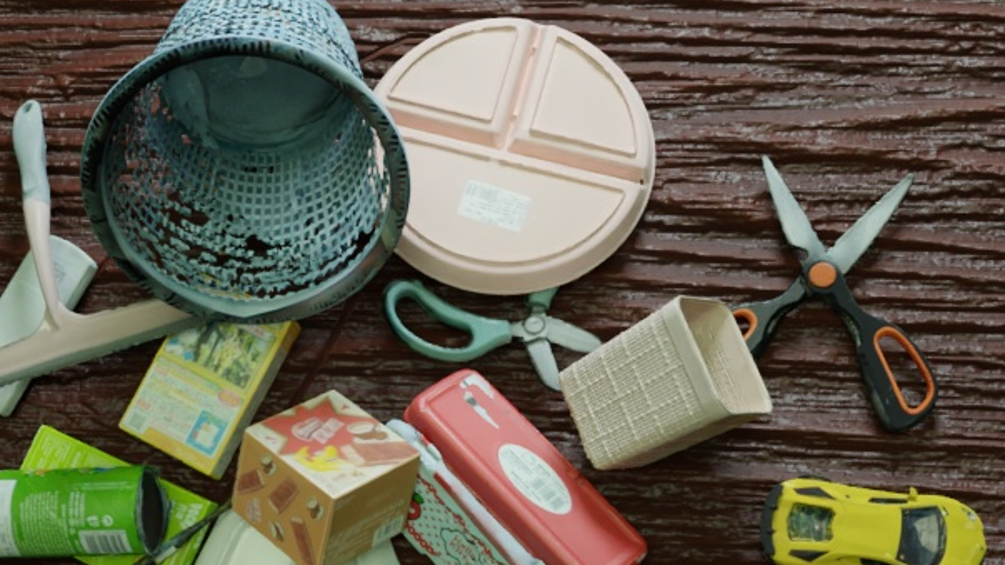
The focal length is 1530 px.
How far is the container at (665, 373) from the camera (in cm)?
108.3
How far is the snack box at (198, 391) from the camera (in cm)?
119.6
